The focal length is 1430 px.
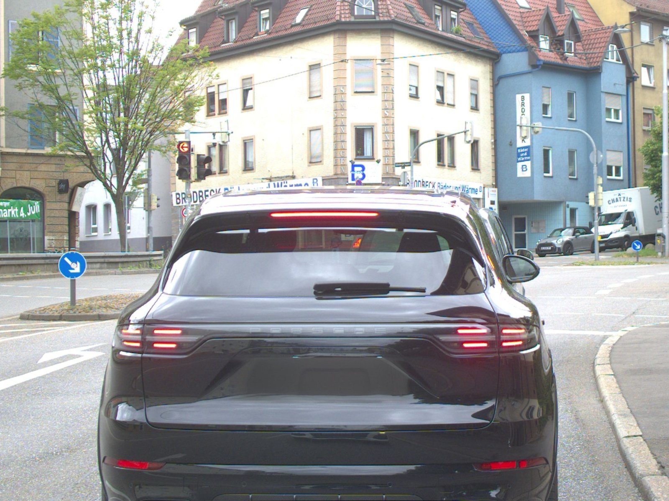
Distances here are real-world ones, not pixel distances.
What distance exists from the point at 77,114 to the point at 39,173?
289cm

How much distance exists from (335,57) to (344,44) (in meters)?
0.92

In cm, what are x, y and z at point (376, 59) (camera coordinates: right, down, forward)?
(203, -916, 6905)

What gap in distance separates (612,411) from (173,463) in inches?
243

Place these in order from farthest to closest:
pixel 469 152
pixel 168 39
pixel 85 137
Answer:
pixel 469 152 > pixel 85 137 > pixel 168 39

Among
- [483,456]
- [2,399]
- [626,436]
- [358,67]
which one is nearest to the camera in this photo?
[483,456]

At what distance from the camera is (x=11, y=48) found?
5524 cm

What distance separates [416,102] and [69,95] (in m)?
21.6

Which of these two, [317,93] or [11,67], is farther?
[317,93]

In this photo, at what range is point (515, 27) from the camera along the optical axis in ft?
257

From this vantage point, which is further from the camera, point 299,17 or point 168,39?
point 299,17

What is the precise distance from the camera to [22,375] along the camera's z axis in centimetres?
1357

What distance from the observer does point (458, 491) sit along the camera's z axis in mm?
5535

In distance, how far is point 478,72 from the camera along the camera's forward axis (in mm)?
75850

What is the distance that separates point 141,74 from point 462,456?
45.9 meters

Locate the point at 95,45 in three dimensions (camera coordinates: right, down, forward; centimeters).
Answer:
(-968, -826, 5825)

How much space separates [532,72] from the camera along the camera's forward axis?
255 ft

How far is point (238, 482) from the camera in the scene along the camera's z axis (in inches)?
218

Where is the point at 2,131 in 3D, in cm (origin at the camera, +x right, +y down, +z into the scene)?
(-1269, -453, 5493)

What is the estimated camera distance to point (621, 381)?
12254 mm

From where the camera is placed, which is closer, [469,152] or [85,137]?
[85,137]

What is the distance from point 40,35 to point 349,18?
20.5m

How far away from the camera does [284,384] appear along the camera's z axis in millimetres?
5645
